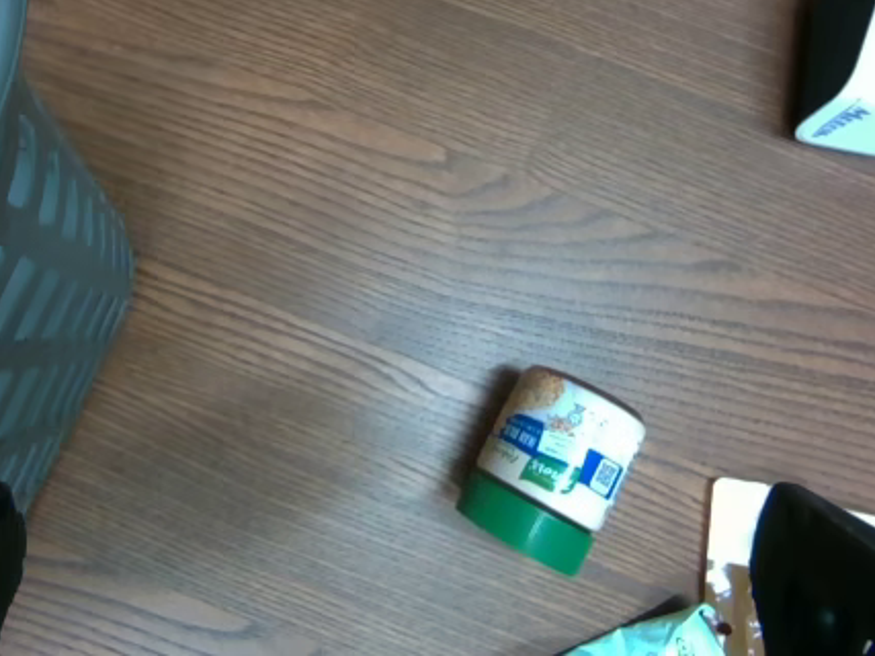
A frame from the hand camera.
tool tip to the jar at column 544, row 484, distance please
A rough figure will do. 0.24 m from the fingertips.
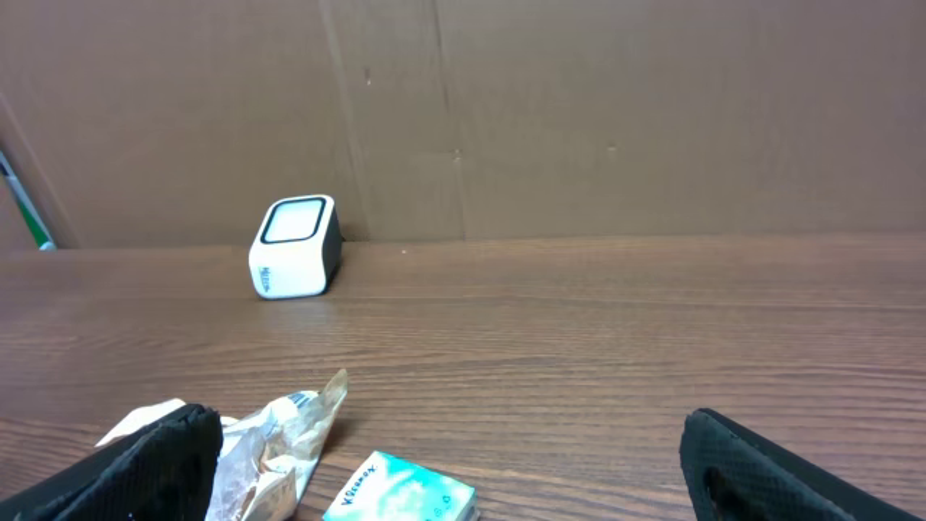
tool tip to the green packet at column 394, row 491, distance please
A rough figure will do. 0.20 m from the fingertips.
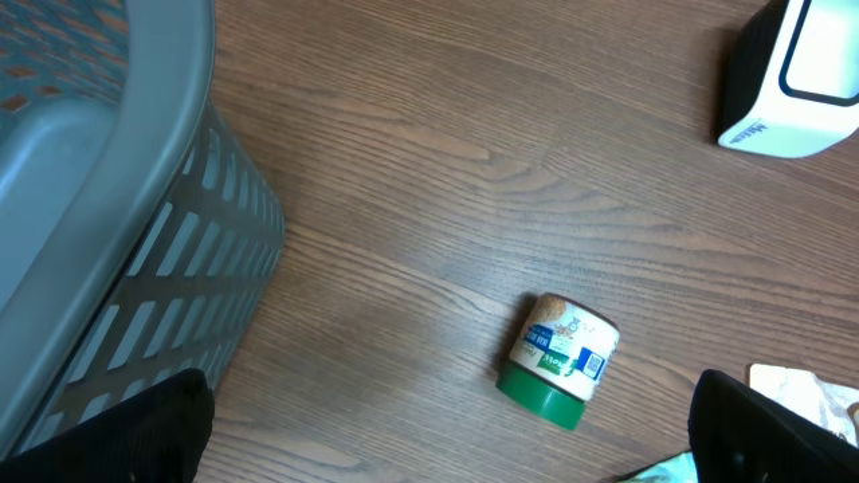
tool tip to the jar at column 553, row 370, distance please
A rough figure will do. 0.24 m from the fingertips.
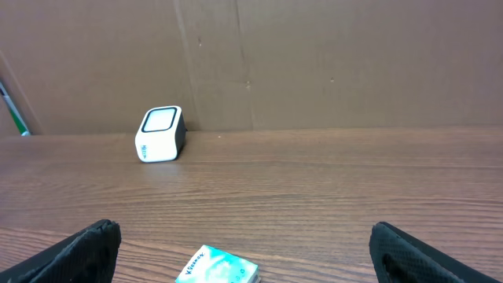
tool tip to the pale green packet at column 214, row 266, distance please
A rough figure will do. 0.20 m from the fingertips.
